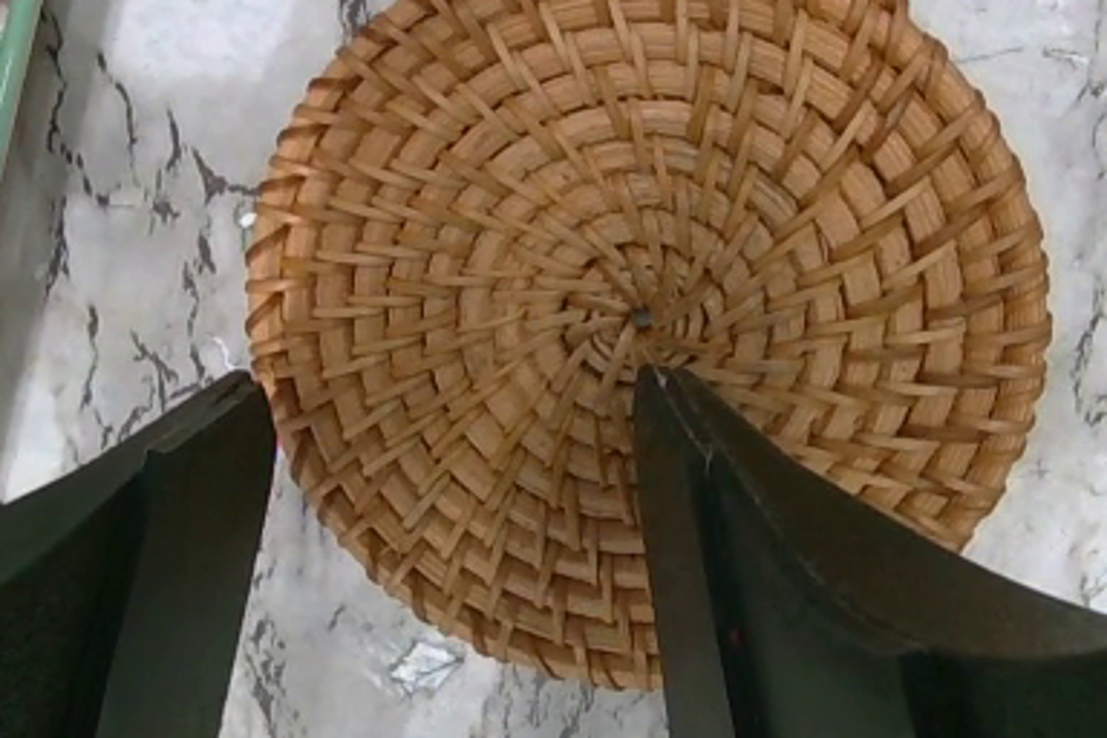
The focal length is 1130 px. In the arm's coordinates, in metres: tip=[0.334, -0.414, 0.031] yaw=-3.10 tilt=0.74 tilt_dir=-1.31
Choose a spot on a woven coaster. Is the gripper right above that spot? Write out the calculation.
Woven coaster: pixel (670, 139)
Going straight down, the gripper lands at: (461, 380)
Error right in the image ≈ 0.028 m
Error up in the image ≈ 0.034 m
Image right, in the arm's axes = (cos(yaw), sin(yaw)) = (cos(-3.10), sin(-3.10)) = (-0.999, -0.042)
Image up, in the arm's axes = (-sin(yaw), cos(yaw)) = (0.042, -0.999)
Move = error right · image right + error up · image up = 0.028 · (-0.999, -0.042) + 0.034 · (0.042, -0.999) = (-0.027, -0.035) m
Target = tip + move = (0.334, -0.414) + (-0.027, -0.035) = (0.307, -0.449) m
Distance to move = √((-0.027)² + (-0.035)²) = 0.044 m
Lined up (within 0.02 m)? 0.044 ≥ 0.02, so no
